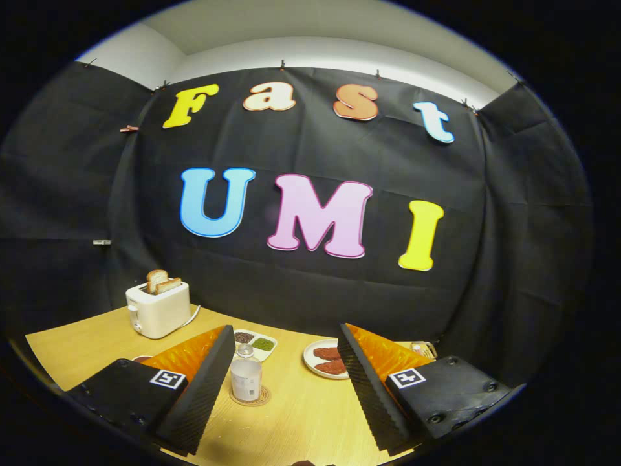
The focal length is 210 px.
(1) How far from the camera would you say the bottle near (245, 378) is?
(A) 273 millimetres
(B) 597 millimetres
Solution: (A)
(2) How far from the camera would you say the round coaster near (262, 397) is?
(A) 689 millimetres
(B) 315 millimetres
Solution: (B)
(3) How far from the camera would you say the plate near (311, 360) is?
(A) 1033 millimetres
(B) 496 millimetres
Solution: (B)
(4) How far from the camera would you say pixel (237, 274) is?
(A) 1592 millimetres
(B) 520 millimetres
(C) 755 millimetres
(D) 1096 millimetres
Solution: (C)
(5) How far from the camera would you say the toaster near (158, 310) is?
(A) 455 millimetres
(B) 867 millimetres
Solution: (A)
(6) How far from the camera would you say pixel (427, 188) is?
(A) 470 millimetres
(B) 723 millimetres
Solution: (B)
